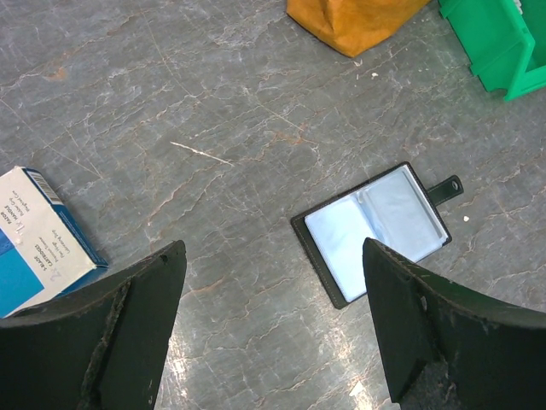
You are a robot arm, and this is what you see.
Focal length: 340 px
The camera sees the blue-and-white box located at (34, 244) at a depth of 274 mm.
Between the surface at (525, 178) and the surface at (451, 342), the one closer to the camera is the surface at (451, 342).
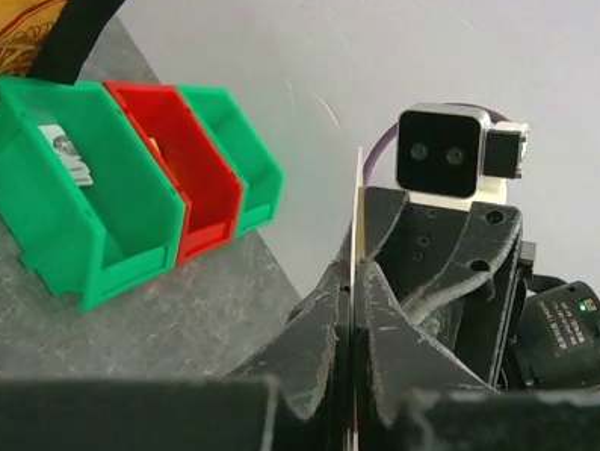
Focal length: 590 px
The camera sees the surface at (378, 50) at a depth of 743 mm.
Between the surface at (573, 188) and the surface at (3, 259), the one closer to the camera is the surface at (3, 259).
